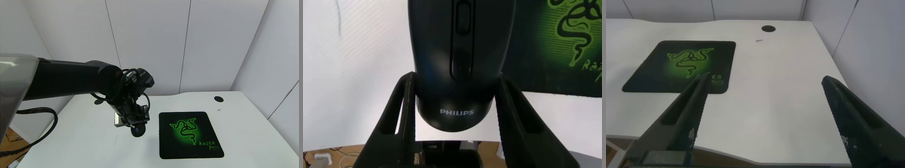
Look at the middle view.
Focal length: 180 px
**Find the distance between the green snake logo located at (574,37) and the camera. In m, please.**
0.29 meters.

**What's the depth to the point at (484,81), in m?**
0.10 meters.

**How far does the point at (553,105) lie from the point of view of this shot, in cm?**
35 centimeters.

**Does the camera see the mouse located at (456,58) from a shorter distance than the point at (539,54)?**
Yes.

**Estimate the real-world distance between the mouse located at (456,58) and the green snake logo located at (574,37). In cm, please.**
28 centimeters.

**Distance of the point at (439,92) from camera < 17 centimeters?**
Yes.

